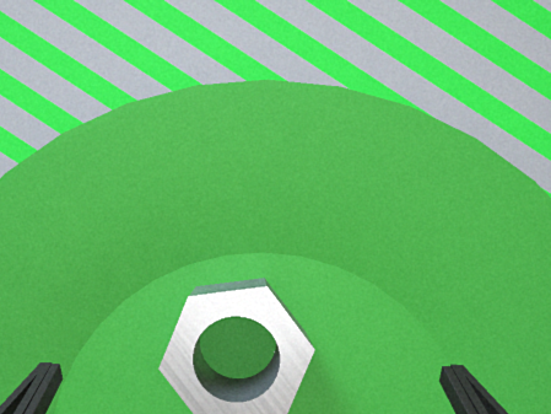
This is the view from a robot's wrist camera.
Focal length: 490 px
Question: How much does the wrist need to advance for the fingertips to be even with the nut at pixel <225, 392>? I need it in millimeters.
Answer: around 30 mm

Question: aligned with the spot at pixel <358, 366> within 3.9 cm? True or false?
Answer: false

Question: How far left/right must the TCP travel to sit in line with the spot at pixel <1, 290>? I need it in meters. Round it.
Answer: 0.08 m to the left

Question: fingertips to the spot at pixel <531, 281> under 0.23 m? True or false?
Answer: true

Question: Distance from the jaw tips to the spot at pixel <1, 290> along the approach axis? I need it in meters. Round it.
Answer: around 0.05 m

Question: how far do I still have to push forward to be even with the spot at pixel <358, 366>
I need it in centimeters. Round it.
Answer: around 4 cm

